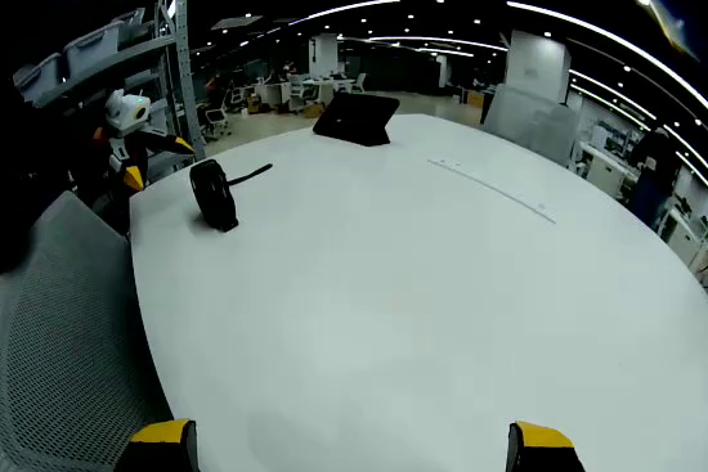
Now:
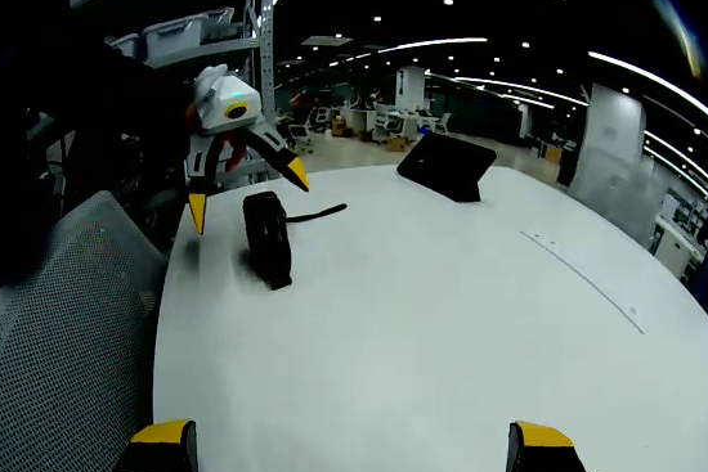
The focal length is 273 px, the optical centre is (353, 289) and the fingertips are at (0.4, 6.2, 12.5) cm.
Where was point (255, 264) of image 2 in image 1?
[207, 218]
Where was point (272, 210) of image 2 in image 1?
[215, 172]
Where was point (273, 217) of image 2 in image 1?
[217, 177]
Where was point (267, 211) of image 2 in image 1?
[211, 173]
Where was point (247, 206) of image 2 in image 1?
[193, 173]
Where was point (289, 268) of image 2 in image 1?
[236, 214]
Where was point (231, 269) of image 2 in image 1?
[186, 228]
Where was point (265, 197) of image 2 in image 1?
[207, 164]
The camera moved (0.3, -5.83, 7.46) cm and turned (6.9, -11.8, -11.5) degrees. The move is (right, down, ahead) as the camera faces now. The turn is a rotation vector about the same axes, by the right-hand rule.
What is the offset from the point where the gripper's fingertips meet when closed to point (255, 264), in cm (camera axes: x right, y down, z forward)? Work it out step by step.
In image 1: (207, 218)
Lens distortion: too large to triangulate
Depth by eye ≈ 30.1 cm
Right of the camera ≈ -11.3 cm
Down from the camera ≈ -2.9 cm
Offset = (right, down, depth) − fingertips = (-11.3, -2.9, 30.1) − (0.4, 6.2, 12.5) = (-11.7, -9.1, 17.6) cm
Would the fingertips close on that exact spot? no
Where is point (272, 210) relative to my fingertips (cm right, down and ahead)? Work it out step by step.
In image 1: (215, 172)
Lens distortion: too large to triangulate
Depth by eye ≈ 28.5 cm
Right of the camera ≈ -9.0 cm
Down from the camera ≈ -8.8 cm
Offset = (right, down, depth) − fingertips = (-9.0, -8.8, 28.5) − (0.4, 6.2, 12.5) = (-9.4, -15.0, 16.0) cm
Would the fingertips close on that exact spot? no
